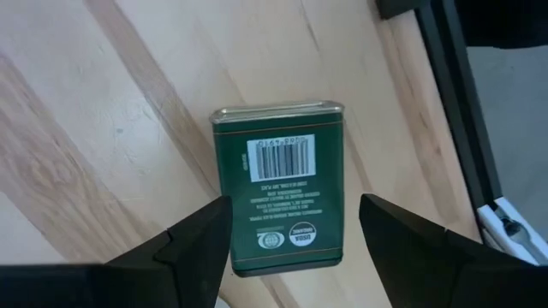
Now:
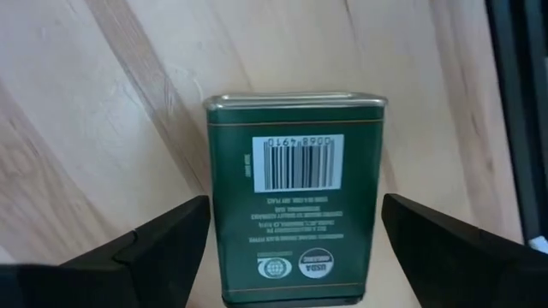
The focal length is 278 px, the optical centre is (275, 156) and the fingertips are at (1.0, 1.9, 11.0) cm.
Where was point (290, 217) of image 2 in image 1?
[279, 199]
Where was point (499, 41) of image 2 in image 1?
[433, 55]
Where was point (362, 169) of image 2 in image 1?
[330, 160]
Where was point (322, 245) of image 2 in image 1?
[306, 219]
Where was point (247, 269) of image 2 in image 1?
[250, 242]
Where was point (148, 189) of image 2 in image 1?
[166, 188]
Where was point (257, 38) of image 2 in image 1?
[245, 63]
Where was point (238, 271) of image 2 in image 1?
[243, 244]
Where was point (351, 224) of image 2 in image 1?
[327, 201]
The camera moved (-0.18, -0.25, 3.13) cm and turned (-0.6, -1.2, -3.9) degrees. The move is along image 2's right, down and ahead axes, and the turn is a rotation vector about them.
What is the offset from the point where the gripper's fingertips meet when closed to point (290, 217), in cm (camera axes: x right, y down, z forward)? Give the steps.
In image 1: (279, 199)
Lens distortion: small
Without the rotation = (279, 199) rotated by (0.6, 1.2, 3.9) degrees = (282, 196)
Shift in y = 196 - 217 = -21 px
Pixels from centre = 196 - 156 = 40 px
Depth = (focal length · move down - pixels from centre · move ahead) / shift = (278 · (-0.25) - 40 · 3.13) / (-21) = (-69.5 - 125.2) / (-21) = -194.7 / (-21) = 9.3 cm
Right of the camera = (x - centre x) · depth / focal length = (290 - 275) · 9.3 / 278 = 0.5 cm
Down from the camera = (y - centre y) · depth / focal length = (217 - 156) · 9.3 / 278 = 2.0 cm
From the fingertips = (right, down, depth) - fingertips = (0.5, 2.0, 9.3) - (1.0, 1.9, 11.0) = (-0.5, 0.1, -1.7) cm
Would the fingertips close on that exact spot? yes
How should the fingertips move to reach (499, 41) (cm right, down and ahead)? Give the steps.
In image 1: (433, 55)
Lens distortion: small
Without the rotation = (433, 55) rotated by (0.6, 1.2, 3.9) degrees = (448, 62)
Shift in x = 448 - 499 = -51 px
Pixels from centre = 448 - 275 = 173 px
Depth = (focal length · move right - pixels from centre · move ahead) / shift = (278 · (-0.18) - 173 · 3.13) / (-51) = (-50.04 - 541.49) / (-51) = -591.53 / (-51) = 11.6 cm
Right of the camera ≈ 9.5 cm
Down from the camera ≈ -4.9 cm
From the fingertips = (right, down, depth) - fingertips = (9.5, -4.9, 11.6) - (1.0, 1.9, 11.0) = (8.5, -6.8, 0.6) cm
Would the fingertips close on that exact spot? no
